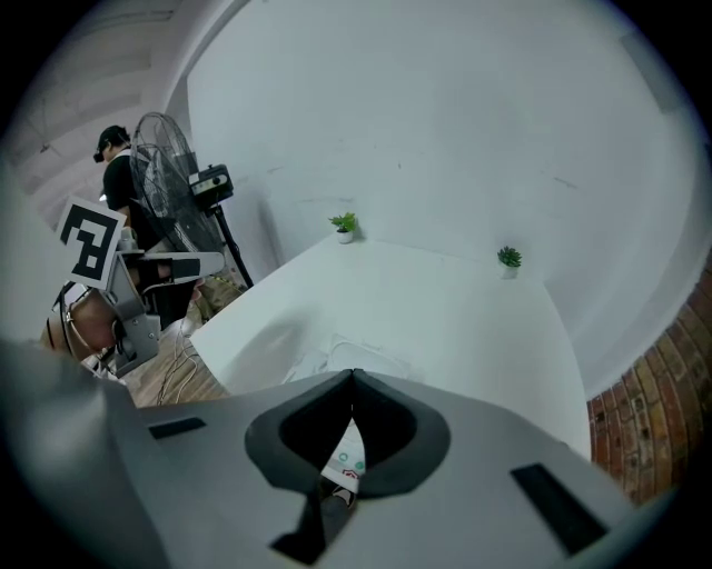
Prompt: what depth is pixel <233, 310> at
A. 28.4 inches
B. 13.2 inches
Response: B

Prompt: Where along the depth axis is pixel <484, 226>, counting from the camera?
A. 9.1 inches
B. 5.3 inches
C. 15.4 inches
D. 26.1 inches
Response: C

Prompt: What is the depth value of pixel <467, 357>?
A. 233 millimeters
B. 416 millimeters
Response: A

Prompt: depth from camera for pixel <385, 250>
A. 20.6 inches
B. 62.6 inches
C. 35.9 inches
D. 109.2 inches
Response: A

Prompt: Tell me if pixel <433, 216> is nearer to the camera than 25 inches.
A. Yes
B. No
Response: A

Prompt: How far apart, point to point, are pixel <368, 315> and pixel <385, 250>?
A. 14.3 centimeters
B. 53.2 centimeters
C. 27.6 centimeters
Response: C

